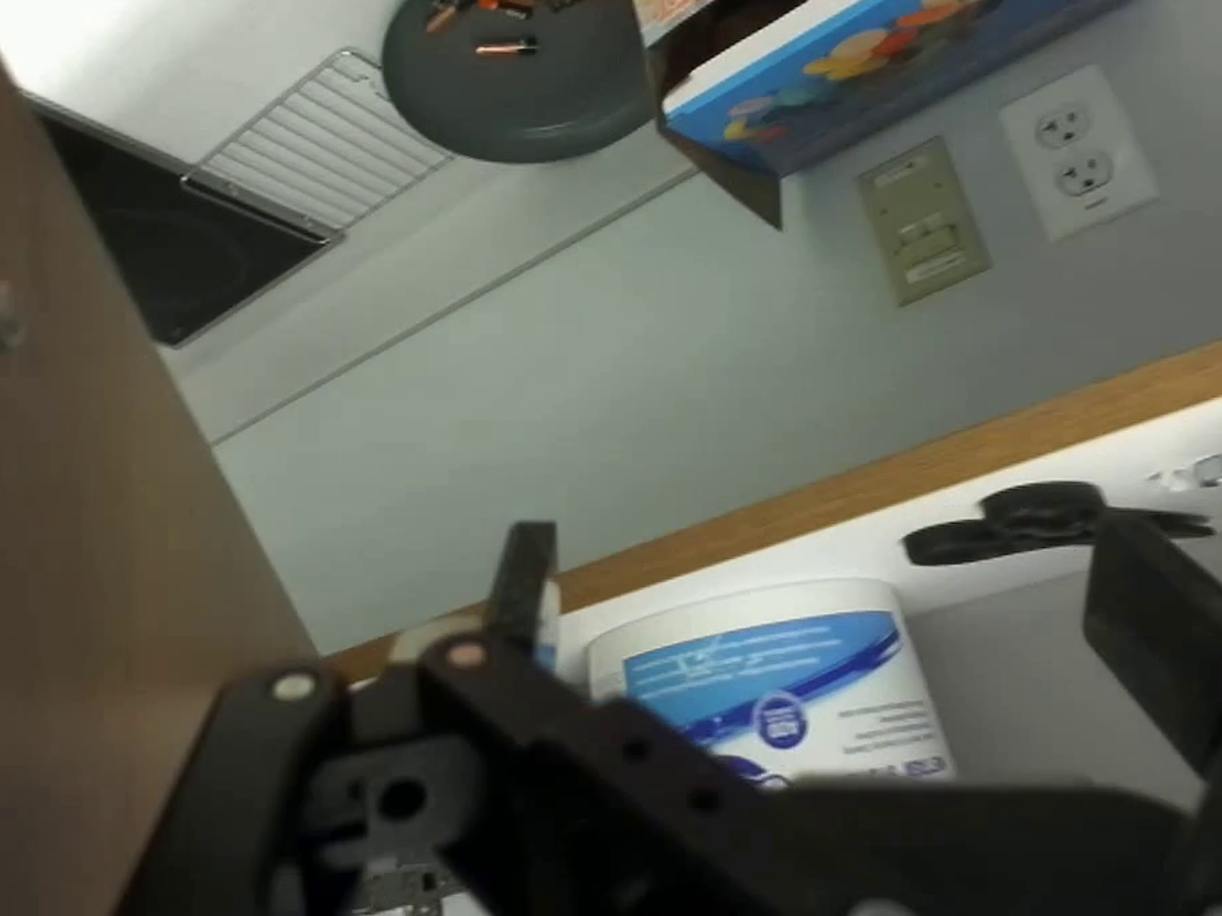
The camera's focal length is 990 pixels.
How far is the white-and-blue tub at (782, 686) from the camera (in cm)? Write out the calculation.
Physical size ≈ 16.2 cm
Edges: (586, 681), (925, 678)
Size in pixels = √((925 − 586)² + (681 − 678)²) = 339 px
Depth = focal length × physical size / size in pixels = 990 × 16.2 / 339 = 47.3 cm
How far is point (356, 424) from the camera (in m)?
1.118
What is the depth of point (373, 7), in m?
0.796
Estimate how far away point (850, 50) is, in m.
0.607
